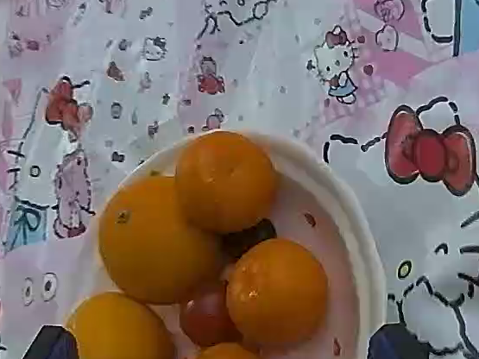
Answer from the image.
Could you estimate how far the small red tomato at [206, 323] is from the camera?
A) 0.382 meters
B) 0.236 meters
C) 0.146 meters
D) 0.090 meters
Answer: B
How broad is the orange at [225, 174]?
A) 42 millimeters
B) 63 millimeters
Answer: A
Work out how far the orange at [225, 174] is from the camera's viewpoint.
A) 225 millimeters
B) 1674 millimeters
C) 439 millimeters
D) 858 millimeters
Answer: A
